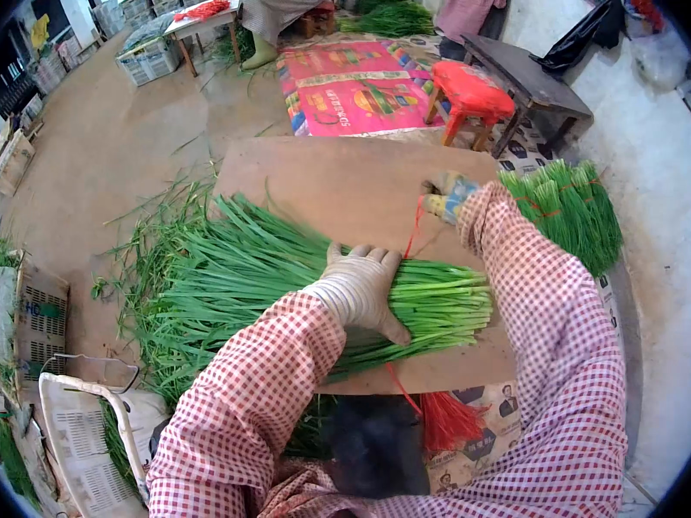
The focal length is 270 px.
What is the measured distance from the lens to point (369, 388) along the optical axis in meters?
0.360

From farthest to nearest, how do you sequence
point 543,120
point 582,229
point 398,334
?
1. point 543,120
2. point 582,229
3. point 398,334

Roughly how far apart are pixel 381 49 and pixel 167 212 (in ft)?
5.046

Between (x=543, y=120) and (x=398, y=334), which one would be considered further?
(x=543, y=120)

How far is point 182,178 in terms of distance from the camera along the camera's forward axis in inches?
37.47

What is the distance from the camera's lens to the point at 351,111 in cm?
107.1

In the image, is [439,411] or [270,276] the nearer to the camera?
[270,276]

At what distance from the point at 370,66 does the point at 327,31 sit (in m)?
0.665

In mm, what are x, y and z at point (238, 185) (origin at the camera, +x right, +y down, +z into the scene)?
(-207, -142, 470)

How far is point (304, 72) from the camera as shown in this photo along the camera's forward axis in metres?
1.174

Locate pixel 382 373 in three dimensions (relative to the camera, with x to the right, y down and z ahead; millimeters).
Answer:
(56, 172, 371)

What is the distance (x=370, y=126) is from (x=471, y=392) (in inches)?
42.89

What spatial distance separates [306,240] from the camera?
421 millimetres

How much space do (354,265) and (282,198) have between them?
213 mm

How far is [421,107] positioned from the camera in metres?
1.104

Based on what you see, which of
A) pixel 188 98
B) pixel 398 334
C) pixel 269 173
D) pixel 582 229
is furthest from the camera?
pixel 188 98

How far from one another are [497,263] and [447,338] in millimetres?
140

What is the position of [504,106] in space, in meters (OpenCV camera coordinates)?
(0.596, -0.558, 0.731)

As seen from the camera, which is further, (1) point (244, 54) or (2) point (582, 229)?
(1) point (244, 54)

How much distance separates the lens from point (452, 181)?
31.2cm

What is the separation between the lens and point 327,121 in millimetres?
1040

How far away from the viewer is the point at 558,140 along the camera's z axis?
3.287 feet

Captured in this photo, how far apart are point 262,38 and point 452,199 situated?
157.7cm
